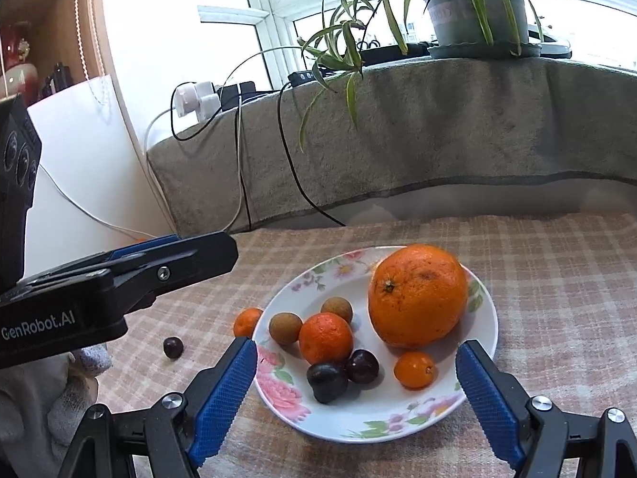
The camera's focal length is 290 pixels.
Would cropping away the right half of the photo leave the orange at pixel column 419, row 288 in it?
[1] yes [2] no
2
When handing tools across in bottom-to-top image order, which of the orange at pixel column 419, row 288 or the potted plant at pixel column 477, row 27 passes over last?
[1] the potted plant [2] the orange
1
